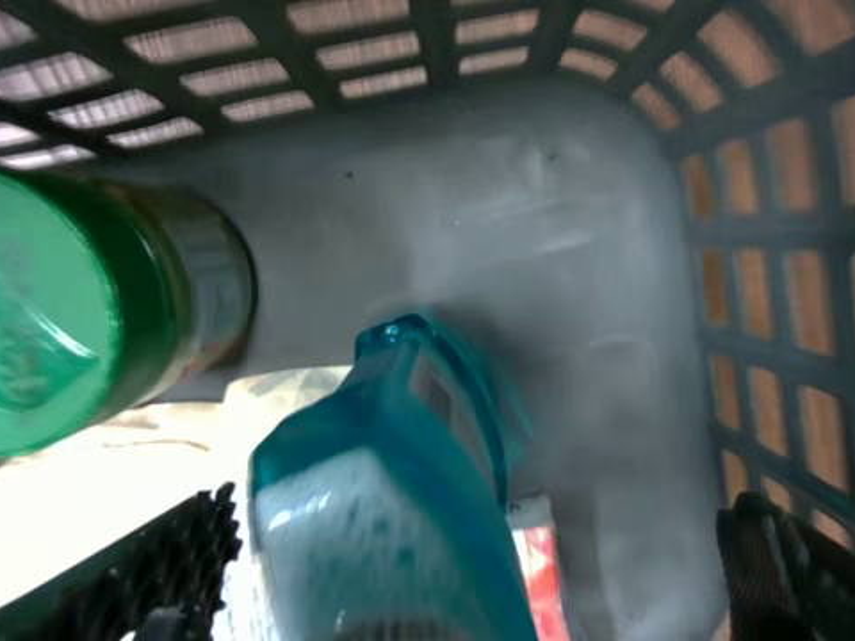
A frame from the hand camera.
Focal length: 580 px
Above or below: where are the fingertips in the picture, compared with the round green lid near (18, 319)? below
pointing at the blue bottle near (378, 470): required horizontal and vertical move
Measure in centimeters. left by 1.3 centimetres, up by 1.7 centimetres
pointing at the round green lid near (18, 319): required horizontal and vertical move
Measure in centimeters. left by 10.0 centimetres, up by 1.7 centimetres
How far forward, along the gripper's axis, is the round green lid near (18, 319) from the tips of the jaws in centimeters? about 4.2 centimetres
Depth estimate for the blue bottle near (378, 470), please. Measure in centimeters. about 8.2 centimetres
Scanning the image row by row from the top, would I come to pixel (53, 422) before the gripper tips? yes
